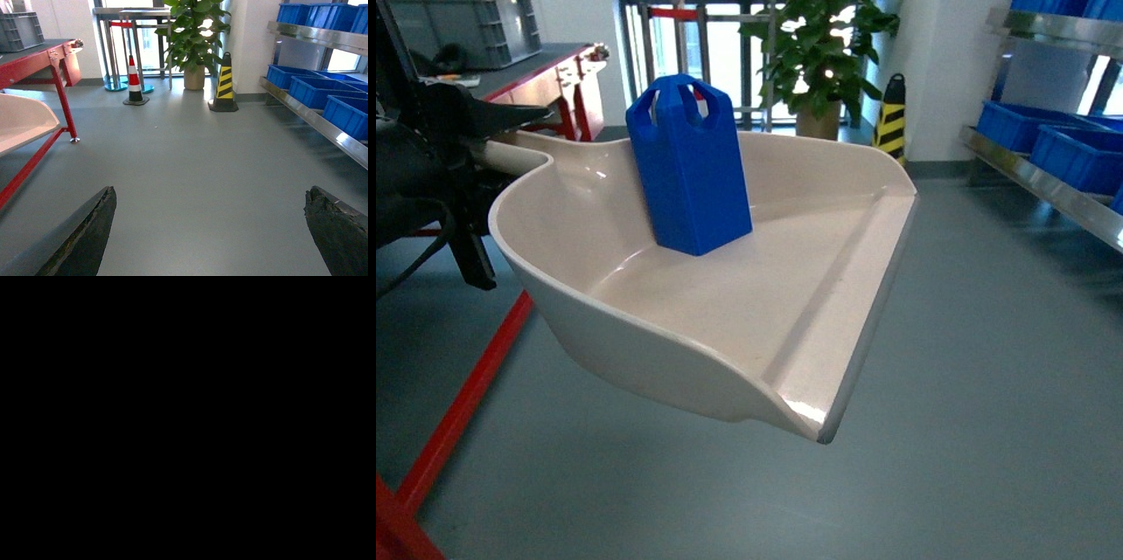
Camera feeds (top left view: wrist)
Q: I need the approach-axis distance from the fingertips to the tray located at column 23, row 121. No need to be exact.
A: 18 cm
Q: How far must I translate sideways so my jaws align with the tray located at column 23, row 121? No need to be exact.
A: left 22 cm
